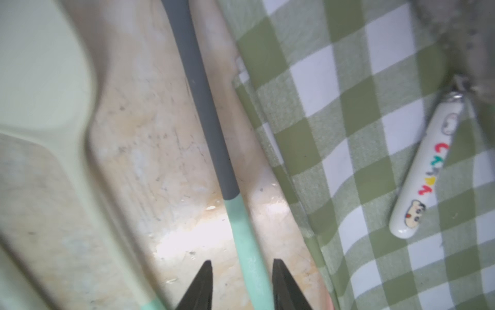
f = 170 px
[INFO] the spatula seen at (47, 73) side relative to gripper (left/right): left
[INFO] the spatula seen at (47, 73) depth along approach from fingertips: 4 centimetres
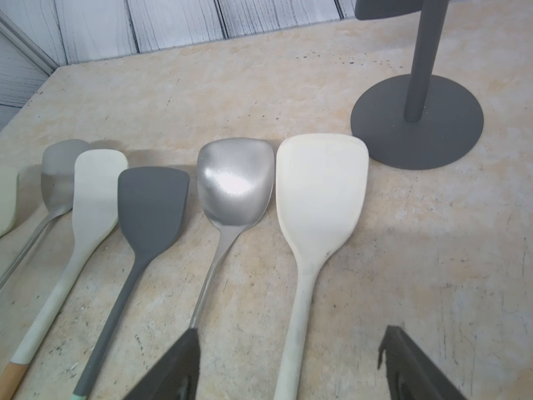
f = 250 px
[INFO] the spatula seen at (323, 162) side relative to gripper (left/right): right
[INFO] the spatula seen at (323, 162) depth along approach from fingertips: 16 centimetres
